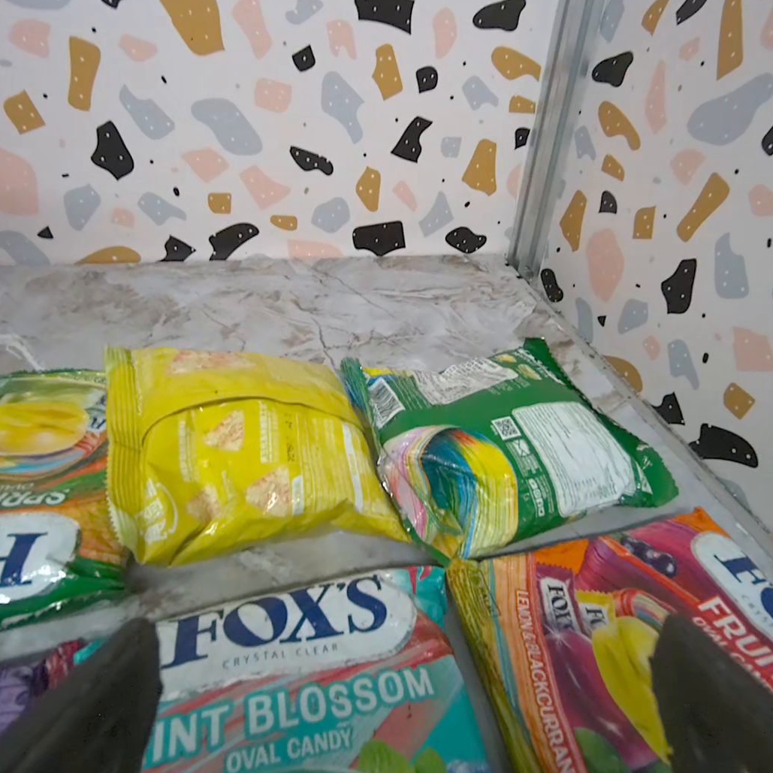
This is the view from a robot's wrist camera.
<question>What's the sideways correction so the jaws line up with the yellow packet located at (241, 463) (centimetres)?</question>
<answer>7.3 centimetres left</answer>
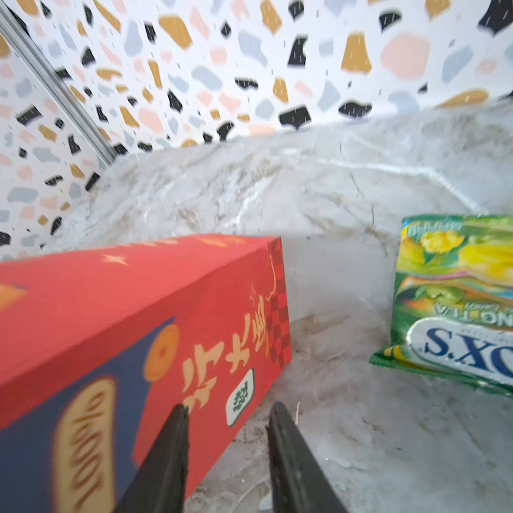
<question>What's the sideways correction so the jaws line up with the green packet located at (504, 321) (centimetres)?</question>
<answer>18.7 centimetres right</answer>
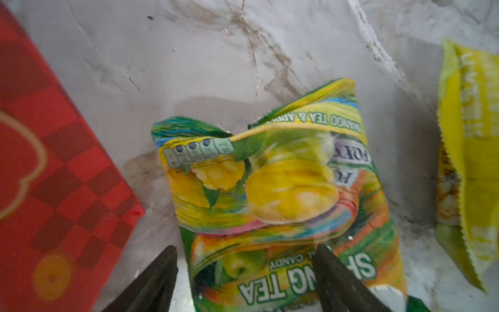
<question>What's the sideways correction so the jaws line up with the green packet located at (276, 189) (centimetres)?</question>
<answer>1.6 centimetres right</answer>
